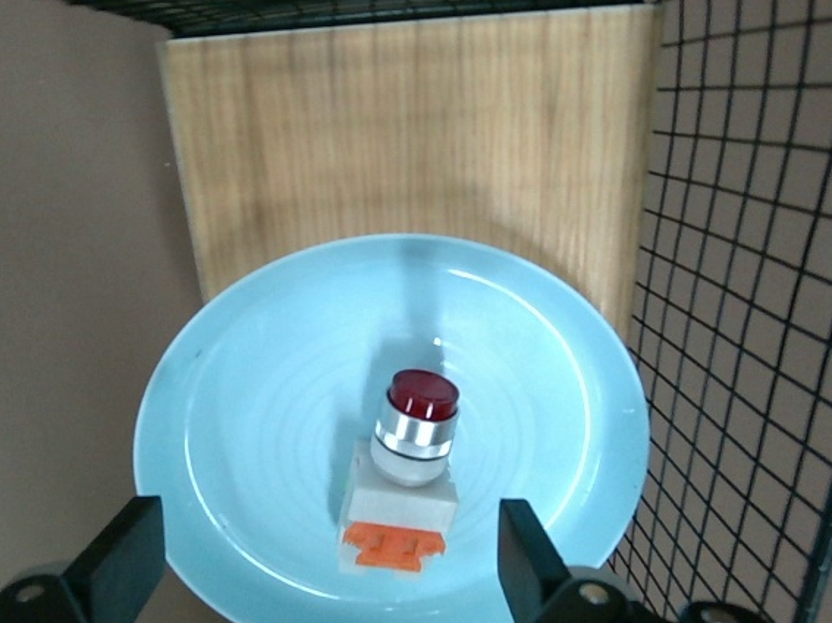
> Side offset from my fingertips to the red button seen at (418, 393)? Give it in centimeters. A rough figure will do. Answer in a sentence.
With respect to the gripper tips, the lateral displacement of the red button seen at (418, 393) is 3 cm right.
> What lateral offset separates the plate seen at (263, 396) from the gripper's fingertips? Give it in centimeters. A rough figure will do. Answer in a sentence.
The lateral offset of the plate seen at (263, 396) from the gripper fingertips is 3 cm left.
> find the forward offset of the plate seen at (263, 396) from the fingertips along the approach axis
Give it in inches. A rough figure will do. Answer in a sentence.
In the gripper's forward direction, the gap from the tips to the plate seen at (263, 396) measures 2 in.
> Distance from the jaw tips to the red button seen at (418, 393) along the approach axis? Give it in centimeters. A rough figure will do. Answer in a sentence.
Along the tool axis, the red button seen at (418, 393) sits beyond the tool tip by 3 cm.
